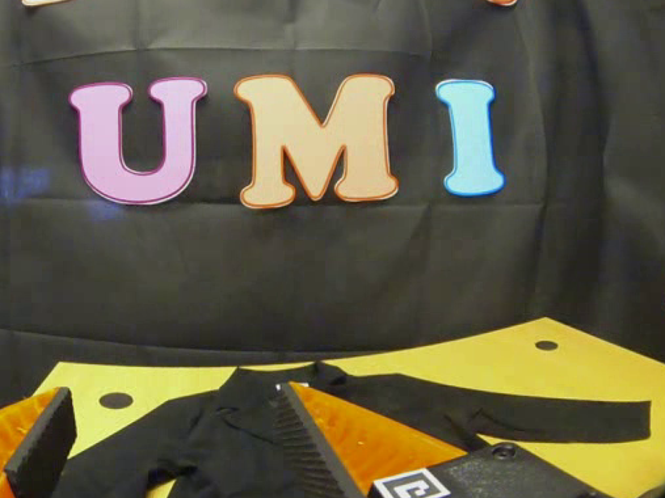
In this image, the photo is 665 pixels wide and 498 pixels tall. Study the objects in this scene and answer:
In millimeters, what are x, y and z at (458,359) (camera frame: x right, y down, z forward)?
(254, 237, 746)

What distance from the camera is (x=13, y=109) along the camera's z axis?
664 millimetres

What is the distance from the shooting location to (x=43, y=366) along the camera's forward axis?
0.731 m

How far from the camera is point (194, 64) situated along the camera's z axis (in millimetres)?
732

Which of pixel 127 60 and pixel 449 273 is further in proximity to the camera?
pixel 449 273

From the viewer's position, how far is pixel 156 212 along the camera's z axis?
2.481 ft

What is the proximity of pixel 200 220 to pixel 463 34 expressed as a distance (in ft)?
2.527

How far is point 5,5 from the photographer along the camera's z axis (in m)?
0.605

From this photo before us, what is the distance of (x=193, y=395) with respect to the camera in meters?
0.573

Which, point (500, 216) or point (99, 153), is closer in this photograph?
point (99, 153)

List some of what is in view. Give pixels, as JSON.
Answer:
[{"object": "table", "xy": [559, 371]}]

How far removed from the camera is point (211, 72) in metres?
0.741

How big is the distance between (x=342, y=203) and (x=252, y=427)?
0.516 m

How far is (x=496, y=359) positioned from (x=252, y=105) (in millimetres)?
739

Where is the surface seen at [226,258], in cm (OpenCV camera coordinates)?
(-20.9, 2.3, 80.3)

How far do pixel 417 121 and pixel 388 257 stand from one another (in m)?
0.328

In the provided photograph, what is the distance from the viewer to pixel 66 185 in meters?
0.711
